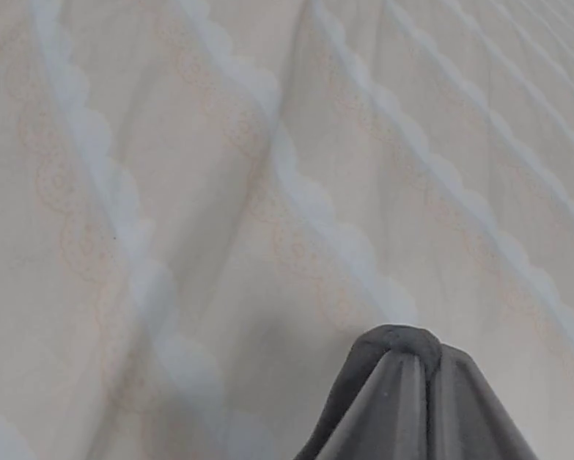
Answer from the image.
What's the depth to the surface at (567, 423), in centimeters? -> Approximately 14.8 cm
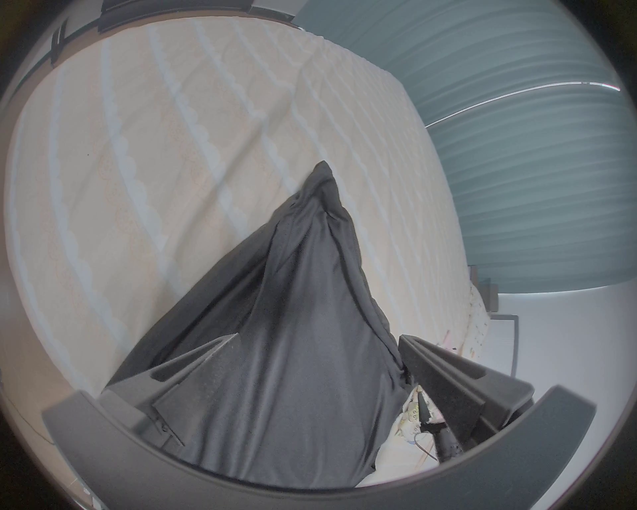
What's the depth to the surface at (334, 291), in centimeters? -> Approximately 20.8 cm
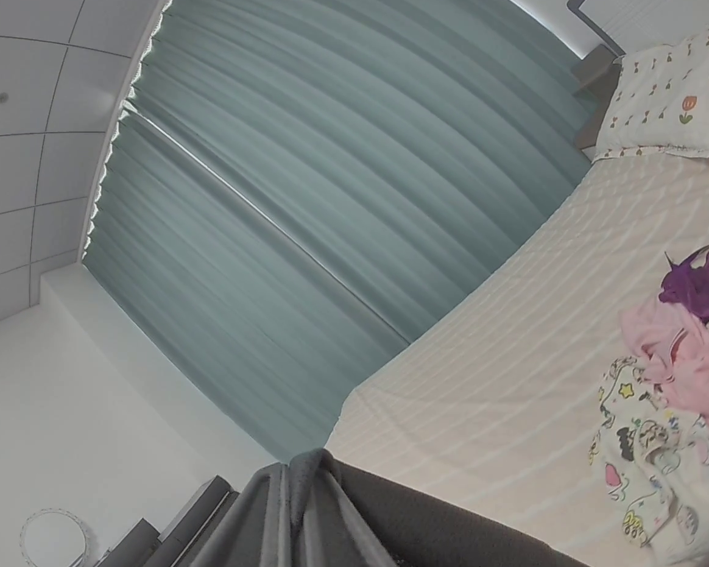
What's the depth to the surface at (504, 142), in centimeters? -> Approximately 143.4 cm
